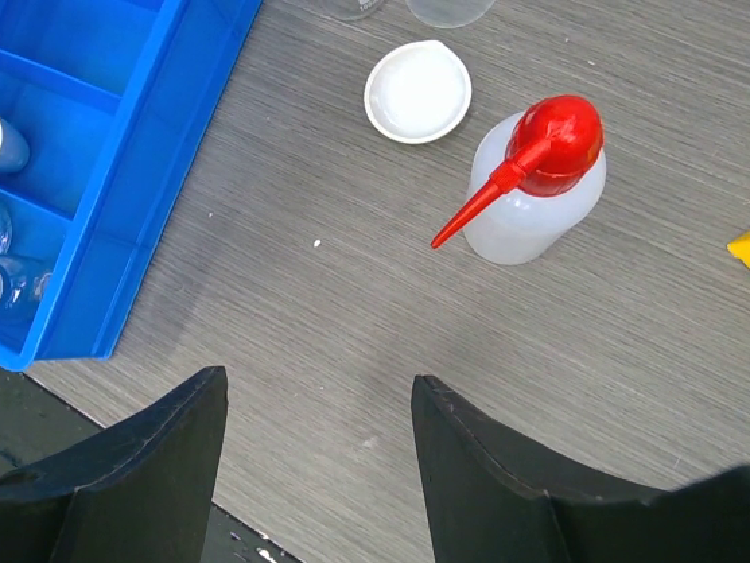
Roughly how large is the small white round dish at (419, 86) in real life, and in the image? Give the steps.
Actual size ≈ 6.5 cm
Edge pixels: (380, 131), (455, 56)
Size in pixels = √((455 − 380)² + (131 − 56)²) = 106 px
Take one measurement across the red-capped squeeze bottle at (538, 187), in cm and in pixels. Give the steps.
Actual size ≈ 5.6 cm
Edge pixels: (475, 157), (589, 212)
Size in pixels = √((589 − 475)² + (212 − 157)²) = 127 px
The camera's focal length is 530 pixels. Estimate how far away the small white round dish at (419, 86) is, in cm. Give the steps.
Distance = focal length × actual size ÷ size in pixels = 530 × 6.5 ÷ 106 = 32.5 cm
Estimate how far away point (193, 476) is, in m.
0.115
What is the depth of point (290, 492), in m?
0.353
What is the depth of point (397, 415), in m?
0.341
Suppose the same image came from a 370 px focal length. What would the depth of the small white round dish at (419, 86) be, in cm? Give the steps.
Distance = focal length × actual size ÷ size in pixels = 370 × 6.5 ÷ 106 = 22.7 cm
